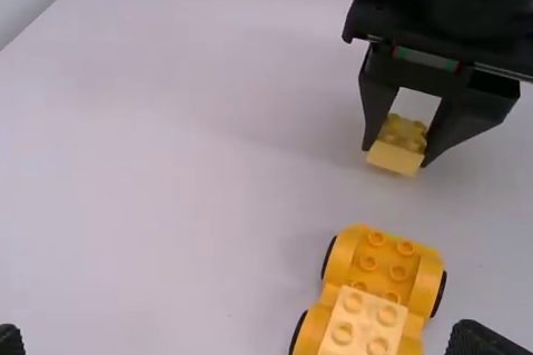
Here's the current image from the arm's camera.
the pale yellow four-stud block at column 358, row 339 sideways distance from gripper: right by 0.055 m
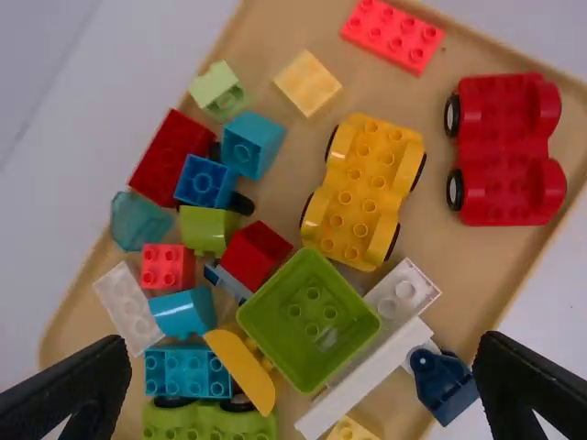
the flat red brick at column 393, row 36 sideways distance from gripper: right by 0.062 m
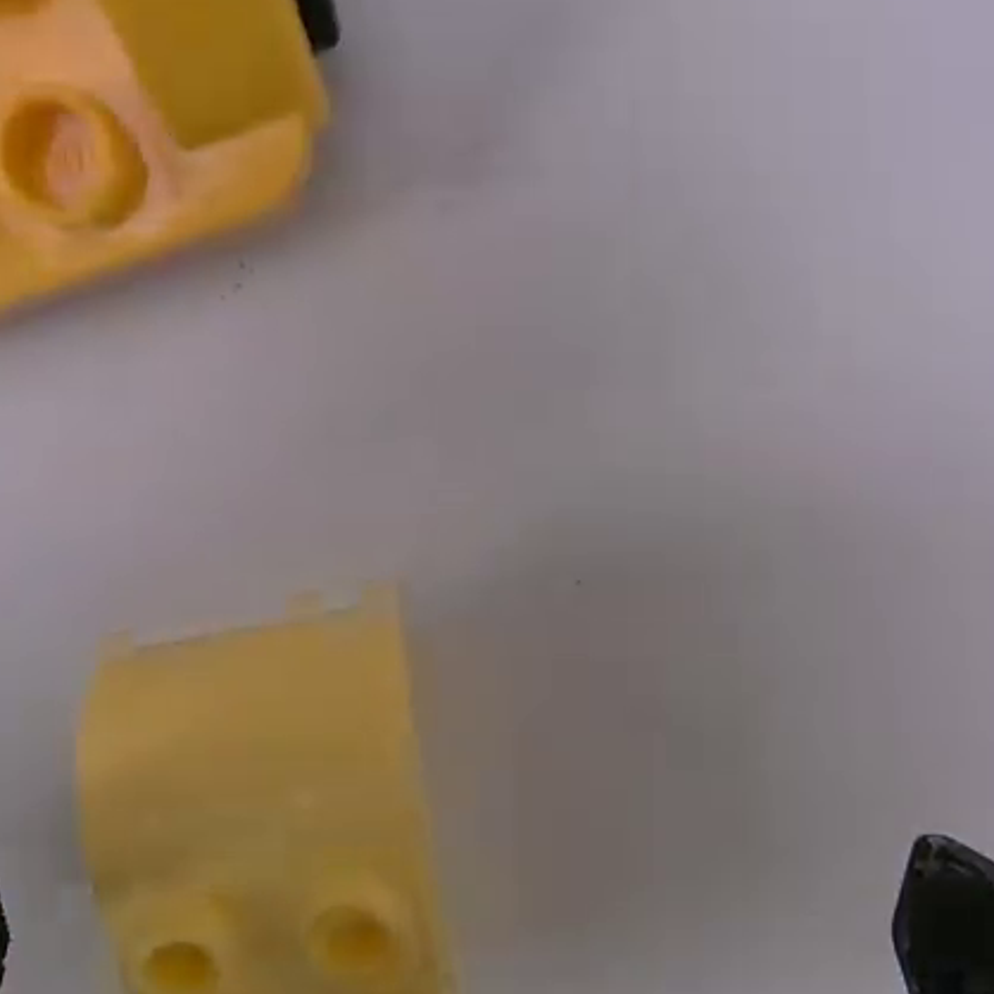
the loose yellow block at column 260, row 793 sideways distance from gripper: left by 0.017 m
